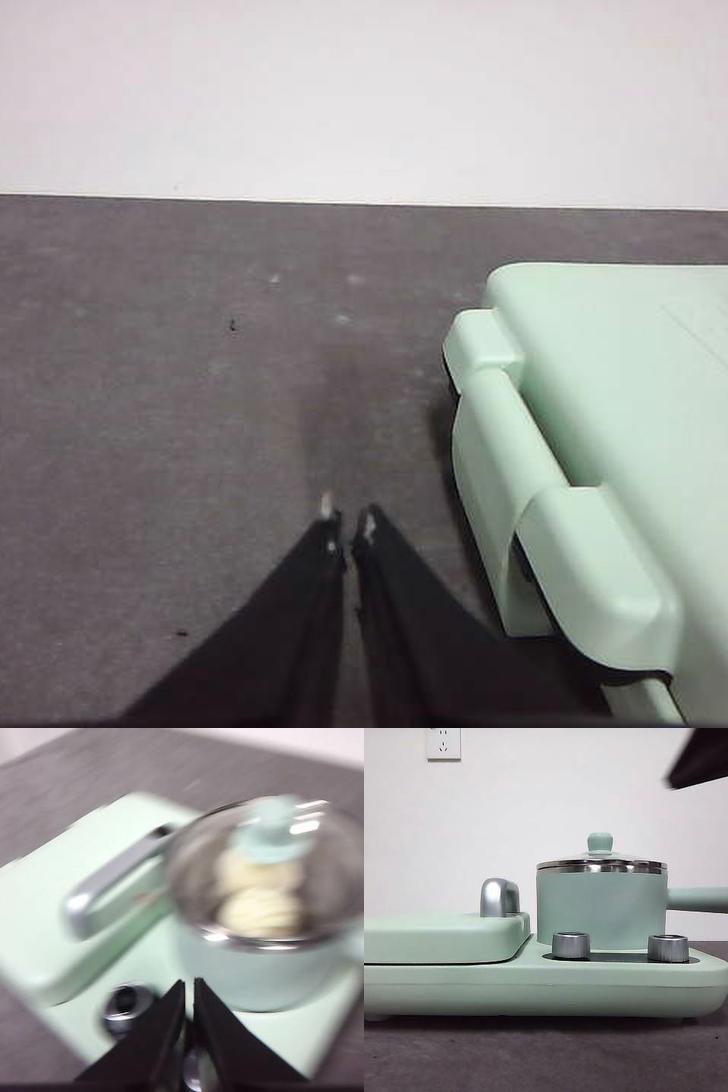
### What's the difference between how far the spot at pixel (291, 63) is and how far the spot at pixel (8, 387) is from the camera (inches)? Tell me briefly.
About 10.0 inches further away.

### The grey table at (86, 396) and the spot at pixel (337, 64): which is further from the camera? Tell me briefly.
Farther: the spot at pixel (337, 64)

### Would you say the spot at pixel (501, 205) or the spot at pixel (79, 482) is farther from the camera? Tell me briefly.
The more distant is the spot at pixel (501, 205).

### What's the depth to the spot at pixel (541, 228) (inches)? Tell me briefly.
I'd say 26.5 inches.

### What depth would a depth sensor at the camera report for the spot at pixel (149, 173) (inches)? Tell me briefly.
Somewhere near 26.3 inches.

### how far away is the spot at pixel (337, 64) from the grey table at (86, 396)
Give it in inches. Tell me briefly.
Looks like 16.3 inches.

